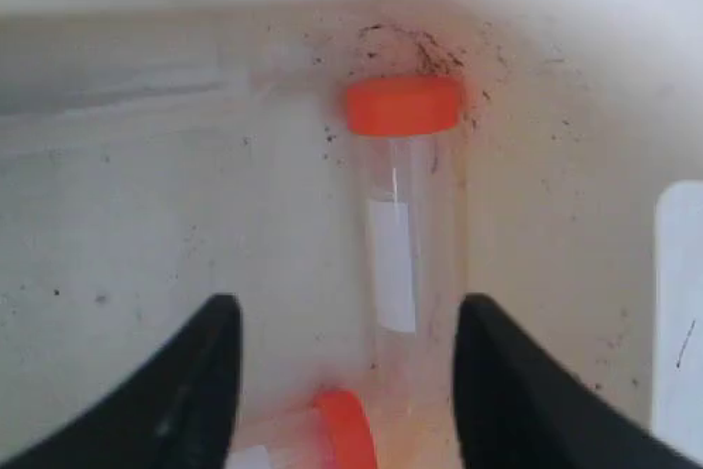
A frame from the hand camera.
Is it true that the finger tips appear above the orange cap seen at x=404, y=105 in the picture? no
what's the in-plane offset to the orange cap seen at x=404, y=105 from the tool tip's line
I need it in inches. 0.6 inches right and 0.6 inches up
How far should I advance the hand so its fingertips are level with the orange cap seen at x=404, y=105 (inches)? 3.7 inches
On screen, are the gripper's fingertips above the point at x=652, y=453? yes
